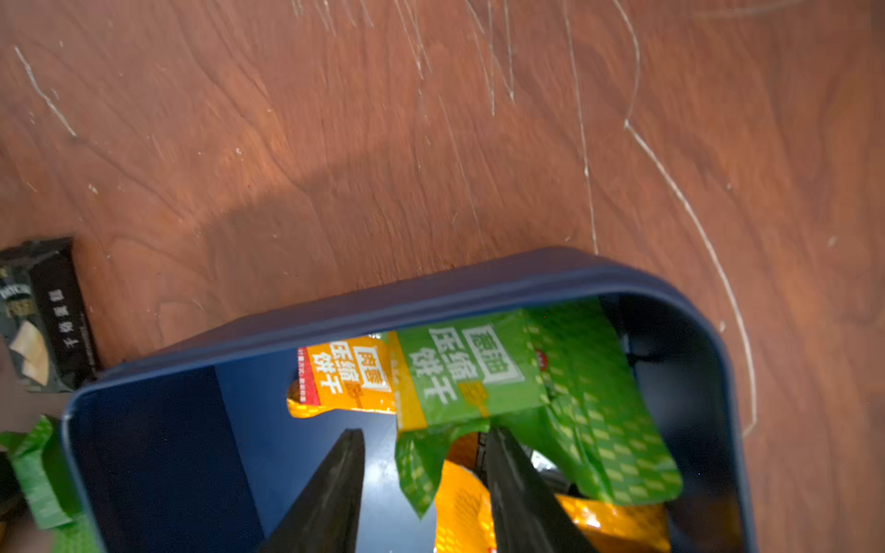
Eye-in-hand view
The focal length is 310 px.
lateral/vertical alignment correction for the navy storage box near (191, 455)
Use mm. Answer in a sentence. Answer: For a straight-on approach to the navy storage box near (191, 455), shift the end effector 104 millimetres to the left and 39 millimetres down.
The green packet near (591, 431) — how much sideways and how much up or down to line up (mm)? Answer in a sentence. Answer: To line the gripper up with the green packet near (591, 431), it should move 42 millimetres to the right and 16 millimetres up.
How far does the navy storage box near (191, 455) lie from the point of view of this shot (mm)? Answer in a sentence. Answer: The navy storage box near (191, 455) has a depth from the camera of 135 millimetres.
